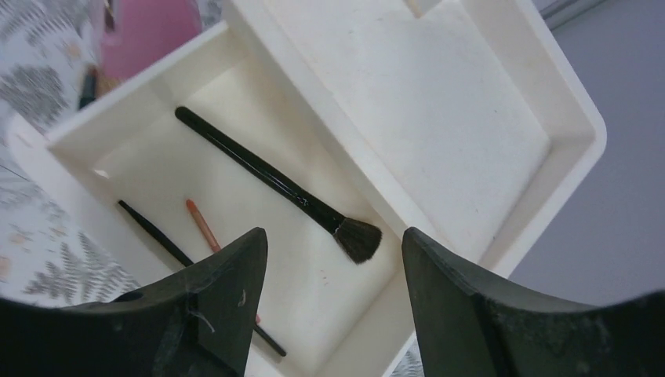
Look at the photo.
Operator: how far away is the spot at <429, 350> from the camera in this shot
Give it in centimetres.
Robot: 10.6 centimetres
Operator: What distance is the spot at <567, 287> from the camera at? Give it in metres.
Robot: 0.452 metres
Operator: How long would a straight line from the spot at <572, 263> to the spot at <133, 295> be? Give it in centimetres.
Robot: 52.7 centimetres
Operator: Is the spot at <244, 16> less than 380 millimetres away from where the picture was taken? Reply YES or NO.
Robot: YES
